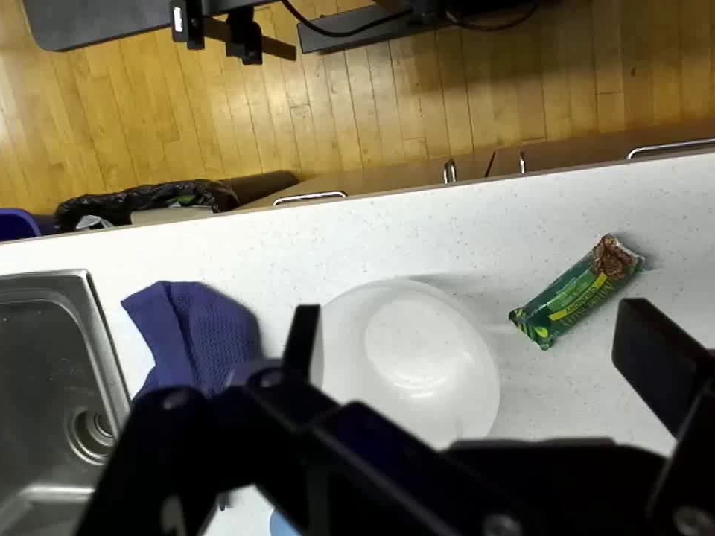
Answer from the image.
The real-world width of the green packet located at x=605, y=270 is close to 4.5 cm.
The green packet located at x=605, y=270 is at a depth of 52.8 cm.
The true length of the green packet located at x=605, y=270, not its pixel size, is 12.7 cm.
